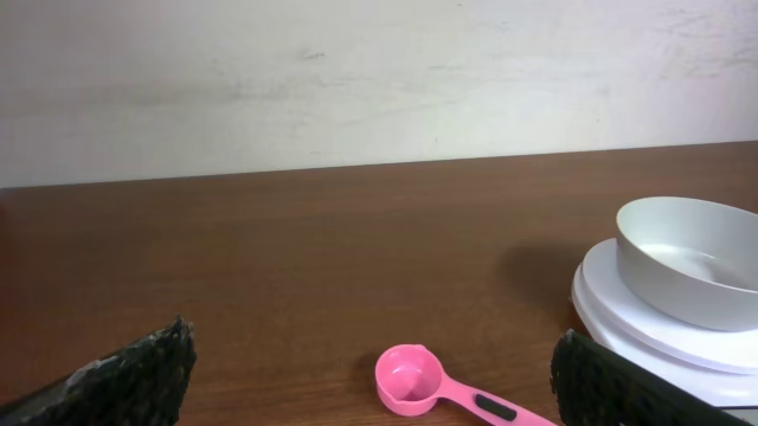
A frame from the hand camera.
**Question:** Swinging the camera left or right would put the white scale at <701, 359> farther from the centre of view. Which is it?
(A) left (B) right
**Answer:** A

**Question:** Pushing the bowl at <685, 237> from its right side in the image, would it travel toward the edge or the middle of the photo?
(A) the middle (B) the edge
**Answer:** A

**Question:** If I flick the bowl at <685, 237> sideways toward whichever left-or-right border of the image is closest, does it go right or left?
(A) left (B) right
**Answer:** B

